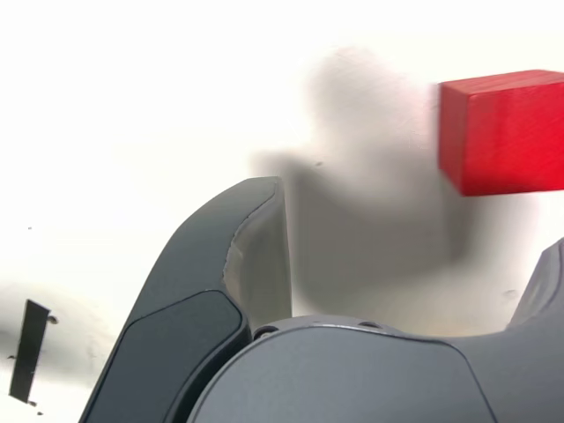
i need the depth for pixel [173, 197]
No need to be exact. 21 centimetres.
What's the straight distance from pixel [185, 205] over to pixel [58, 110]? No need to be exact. 9 centimetres.
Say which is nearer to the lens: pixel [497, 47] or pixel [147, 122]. Pixel [497, 47].
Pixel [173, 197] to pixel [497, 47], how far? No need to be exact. 18 centimetres.
